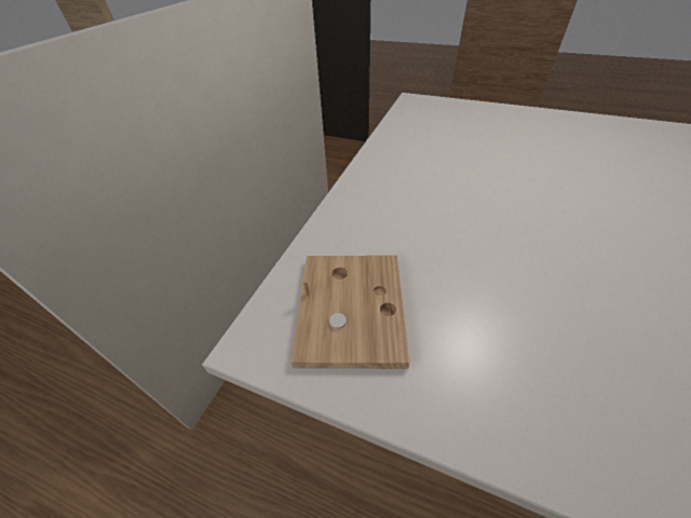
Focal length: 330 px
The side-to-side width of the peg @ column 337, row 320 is 2.5 cm.
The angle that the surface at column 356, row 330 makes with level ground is 0 degrees.
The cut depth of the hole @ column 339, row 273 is 1.5 cm.
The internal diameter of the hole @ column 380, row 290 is 2.1 cm.
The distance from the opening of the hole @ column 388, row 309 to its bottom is 1.4 cm.
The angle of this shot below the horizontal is 46 degrees.
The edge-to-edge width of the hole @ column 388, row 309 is 2.6 cm.
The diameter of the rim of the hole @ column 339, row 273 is 2.8 cm.
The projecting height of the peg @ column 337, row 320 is 0.6 cm.
